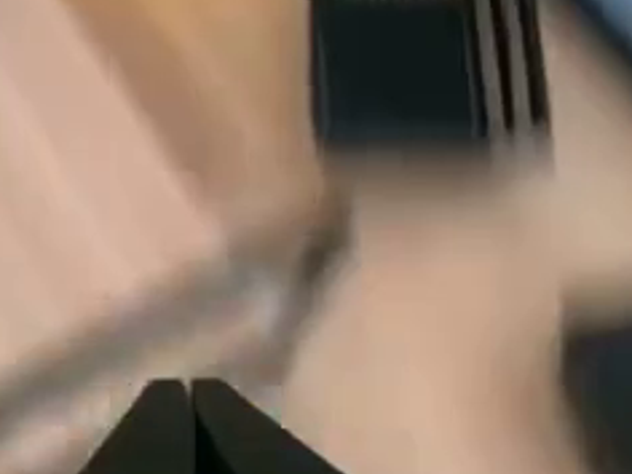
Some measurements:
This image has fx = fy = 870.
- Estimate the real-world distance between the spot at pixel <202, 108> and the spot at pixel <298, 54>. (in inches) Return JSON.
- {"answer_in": 2.5}
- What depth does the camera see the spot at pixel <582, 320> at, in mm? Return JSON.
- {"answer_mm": 473}
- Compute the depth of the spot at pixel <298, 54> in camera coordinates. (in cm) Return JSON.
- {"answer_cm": 49.9}
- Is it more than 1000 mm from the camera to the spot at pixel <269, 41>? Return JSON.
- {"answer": false}
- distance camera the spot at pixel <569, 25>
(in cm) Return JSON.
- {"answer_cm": 52.4}
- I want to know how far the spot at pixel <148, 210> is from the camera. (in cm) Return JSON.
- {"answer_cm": 45.3}
